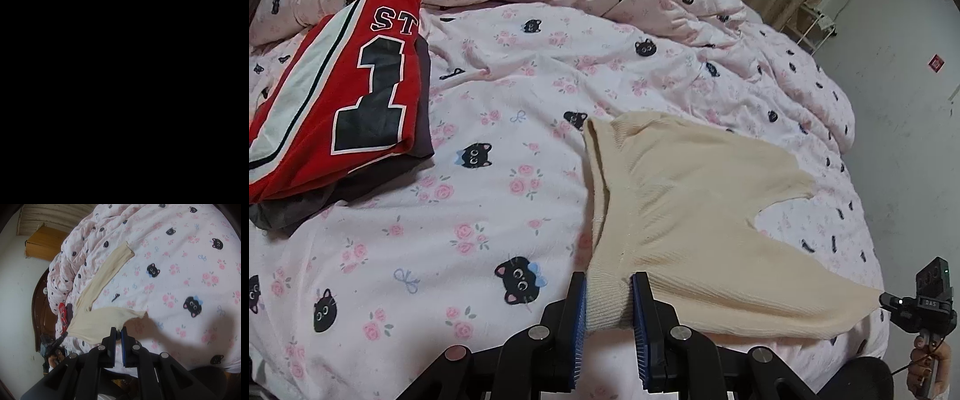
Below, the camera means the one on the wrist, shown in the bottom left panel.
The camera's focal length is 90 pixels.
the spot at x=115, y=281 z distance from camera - 29.8 cm
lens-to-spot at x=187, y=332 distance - 11.4 cm
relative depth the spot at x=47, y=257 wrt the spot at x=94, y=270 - 95.6 cm
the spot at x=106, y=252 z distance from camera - 36.0 cm
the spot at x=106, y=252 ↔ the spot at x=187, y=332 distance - 40.4 cm
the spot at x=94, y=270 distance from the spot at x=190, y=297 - 42.4 cm
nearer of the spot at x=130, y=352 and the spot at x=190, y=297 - the spot at x=130, y=352
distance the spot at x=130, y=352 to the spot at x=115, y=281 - 25.2 cm
